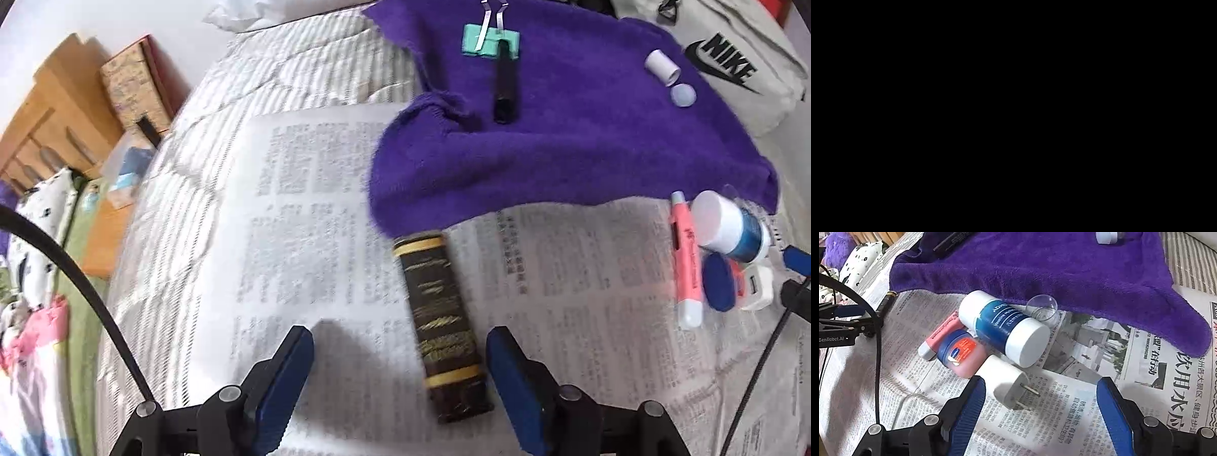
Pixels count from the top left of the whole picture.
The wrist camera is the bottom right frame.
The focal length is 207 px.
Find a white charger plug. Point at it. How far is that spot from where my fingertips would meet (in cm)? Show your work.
Where the fingertips would meet: pixel (1043, 383), depth ≈ 12.9 cm
White charger plug: pixel (1007, 380), depth ≈ 13.2 cm
Forward = object depth − fingertip depth = 13.2 − 12.9 = 0.3 cm
Right of the fingertips ≈ -2.4 cm
Down from the fingertips ≈ -0.1 cm
Total distance = √(forward² + right² + down²) = √(0.3² + (-2.4)² + (-0.1)²) = 2.4 cm
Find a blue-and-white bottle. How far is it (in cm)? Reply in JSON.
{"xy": [1003, 329], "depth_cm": 14.6}
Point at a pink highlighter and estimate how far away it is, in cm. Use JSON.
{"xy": [940, 336], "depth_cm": 18.1}
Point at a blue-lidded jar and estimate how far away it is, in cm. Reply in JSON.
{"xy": [960, 353], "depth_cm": 15.7}
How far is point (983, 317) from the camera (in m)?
0.155
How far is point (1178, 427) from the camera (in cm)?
11.3
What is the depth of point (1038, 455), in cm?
12.0
